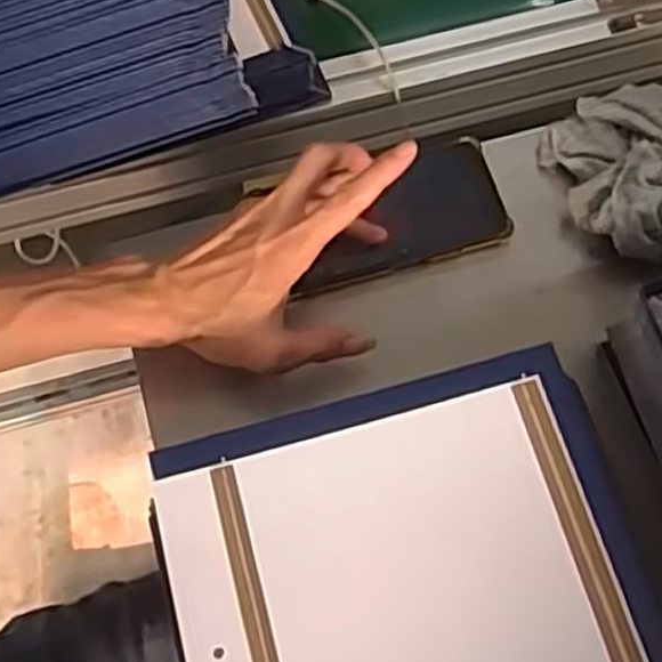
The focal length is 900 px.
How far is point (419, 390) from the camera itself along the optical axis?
0.453 meters

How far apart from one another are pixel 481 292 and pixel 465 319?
20mm

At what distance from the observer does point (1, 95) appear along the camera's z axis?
49.0 cm

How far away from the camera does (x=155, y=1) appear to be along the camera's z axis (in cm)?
47.1

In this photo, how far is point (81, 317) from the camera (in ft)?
1.586

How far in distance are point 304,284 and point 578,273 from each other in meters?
0.179

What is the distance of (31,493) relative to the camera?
1.266 metres

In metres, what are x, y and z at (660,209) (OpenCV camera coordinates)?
(0.200, -0.075, 0.546)

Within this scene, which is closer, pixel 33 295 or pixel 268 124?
pixel 33 295

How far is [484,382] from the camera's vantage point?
1.484 feet

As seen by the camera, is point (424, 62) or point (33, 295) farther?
point (424, 62)

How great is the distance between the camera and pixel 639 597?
1.444 ft

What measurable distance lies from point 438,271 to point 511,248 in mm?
51

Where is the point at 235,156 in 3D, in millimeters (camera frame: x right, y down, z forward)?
(-74, -135, 683)

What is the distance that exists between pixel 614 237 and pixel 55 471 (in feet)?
3.080

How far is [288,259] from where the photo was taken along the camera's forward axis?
0.501 metres

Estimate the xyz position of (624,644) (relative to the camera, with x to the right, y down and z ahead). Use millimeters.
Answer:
(135, 143, 426)

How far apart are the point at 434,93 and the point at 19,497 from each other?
88.0 centimetres

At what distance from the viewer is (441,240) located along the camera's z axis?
1.930 ft

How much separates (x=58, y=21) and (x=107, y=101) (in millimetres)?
65
